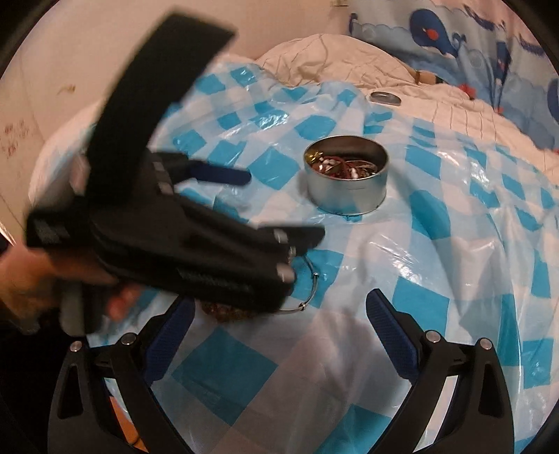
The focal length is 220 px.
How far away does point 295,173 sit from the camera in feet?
0.901

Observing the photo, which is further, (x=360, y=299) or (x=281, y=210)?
(x=281, y=210)

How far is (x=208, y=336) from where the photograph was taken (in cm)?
14.2

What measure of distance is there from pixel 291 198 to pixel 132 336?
0.219 meters

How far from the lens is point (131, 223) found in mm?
63

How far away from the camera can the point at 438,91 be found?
514 mm

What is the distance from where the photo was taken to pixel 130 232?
6.0 centimetres

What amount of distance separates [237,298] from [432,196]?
0.717ft

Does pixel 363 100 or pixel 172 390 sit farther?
pixel 363 100

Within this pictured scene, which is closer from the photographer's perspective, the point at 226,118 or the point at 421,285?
the point at 421,285

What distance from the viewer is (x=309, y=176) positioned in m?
0.223

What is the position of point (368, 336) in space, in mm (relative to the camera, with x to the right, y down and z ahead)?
(62, 72, 130)

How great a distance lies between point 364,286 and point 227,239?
0.122 metres

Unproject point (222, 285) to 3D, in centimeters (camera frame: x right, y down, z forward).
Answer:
(-2.3, 2.0, 7.9)

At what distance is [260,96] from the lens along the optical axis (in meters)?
0.447

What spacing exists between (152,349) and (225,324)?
3.62 inches

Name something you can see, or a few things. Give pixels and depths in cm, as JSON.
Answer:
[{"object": "white quilt", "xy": [349, 63], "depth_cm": 63.6}, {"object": "small round metal lid", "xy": [386, 97], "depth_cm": 51.1}, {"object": "tin", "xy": [345, 183], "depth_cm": 19.4}]

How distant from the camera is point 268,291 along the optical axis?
0.275 feet
